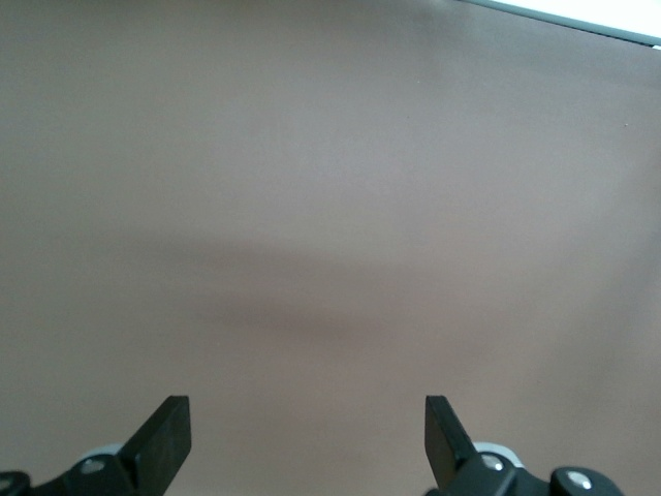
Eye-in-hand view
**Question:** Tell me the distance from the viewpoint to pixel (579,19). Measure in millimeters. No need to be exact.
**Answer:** approx. 500 mm

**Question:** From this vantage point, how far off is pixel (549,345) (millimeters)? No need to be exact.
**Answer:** approx. 568 mm

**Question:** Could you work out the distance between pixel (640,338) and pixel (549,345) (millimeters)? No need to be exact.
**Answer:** approx. 137 mm

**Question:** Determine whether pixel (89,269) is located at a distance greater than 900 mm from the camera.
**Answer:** no

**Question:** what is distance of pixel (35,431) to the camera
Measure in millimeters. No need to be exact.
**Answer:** approx. 530 mm

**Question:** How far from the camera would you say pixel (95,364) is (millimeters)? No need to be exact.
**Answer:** approx. 525 mm

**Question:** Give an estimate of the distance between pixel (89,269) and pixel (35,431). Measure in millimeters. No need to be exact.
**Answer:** approx. 235 mm

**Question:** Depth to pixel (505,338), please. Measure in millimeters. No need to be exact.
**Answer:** approx. 561 mm

